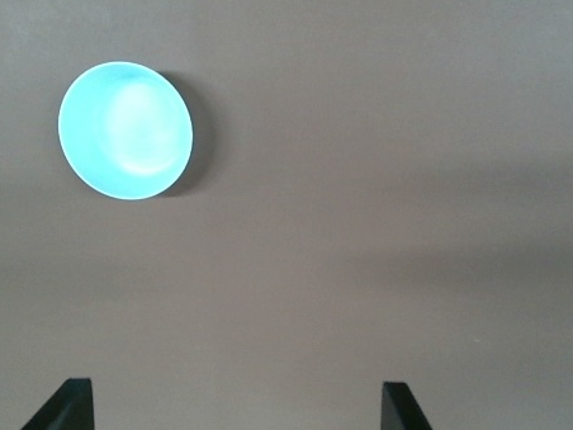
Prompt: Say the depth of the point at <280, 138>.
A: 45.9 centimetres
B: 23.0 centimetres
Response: A

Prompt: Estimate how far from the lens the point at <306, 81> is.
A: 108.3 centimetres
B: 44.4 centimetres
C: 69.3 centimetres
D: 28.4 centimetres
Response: B

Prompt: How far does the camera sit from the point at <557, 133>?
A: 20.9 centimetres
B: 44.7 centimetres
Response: B

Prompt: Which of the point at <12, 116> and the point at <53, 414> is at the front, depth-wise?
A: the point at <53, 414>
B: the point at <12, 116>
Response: A

